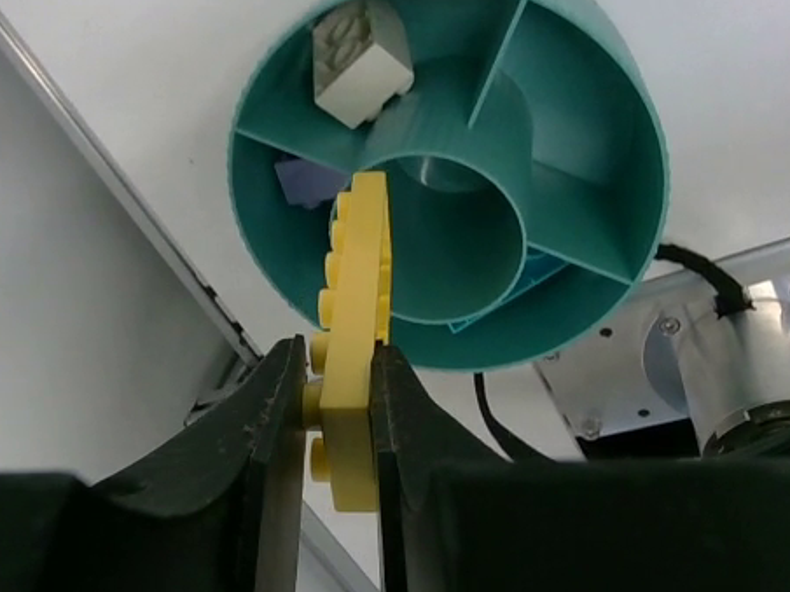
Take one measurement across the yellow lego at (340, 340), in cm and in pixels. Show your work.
Actual span ≈ 1.7 cm
Edges: (312, 339), (388, 343)
Span in the image = √((388 - 312)² + (343 - 339)²) = 76 px
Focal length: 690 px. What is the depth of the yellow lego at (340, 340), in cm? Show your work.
Distance from the camera = focal length · actual span / span in the image = 690 · 1.7 / 76 = 15.4 cm
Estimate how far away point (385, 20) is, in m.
0.243
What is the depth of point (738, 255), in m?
0.319
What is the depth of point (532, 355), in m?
0.259
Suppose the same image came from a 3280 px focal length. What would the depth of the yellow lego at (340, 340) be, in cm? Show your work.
Distance from the camera = focal length · actual span / span in the image = 3280 · 1.7 / 76 = 73.4 cm
